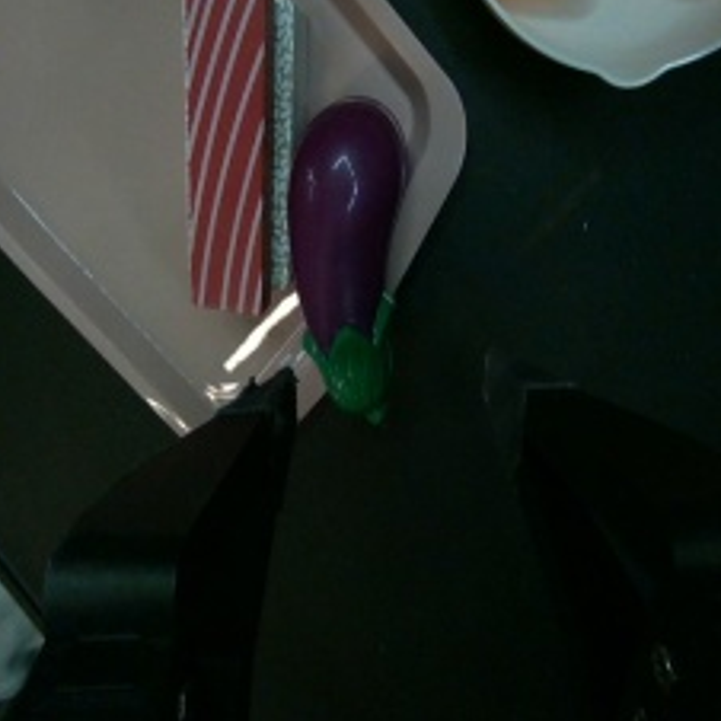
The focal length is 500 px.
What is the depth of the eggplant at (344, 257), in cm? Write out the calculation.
Actual size ≈ 3.1 cm
Edges: (290, 253), (382, 261)
Size in the image = sqrt((382 - 290)^2 + (261 - 253)^2) = 92 px
Distance = focal length * actual size / size in the image = 500 * 3.1 / 92 = 16.8 cm
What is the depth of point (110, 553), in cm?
7.1
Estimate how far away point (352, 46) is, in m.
0.185
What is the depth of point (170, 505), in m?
0.080
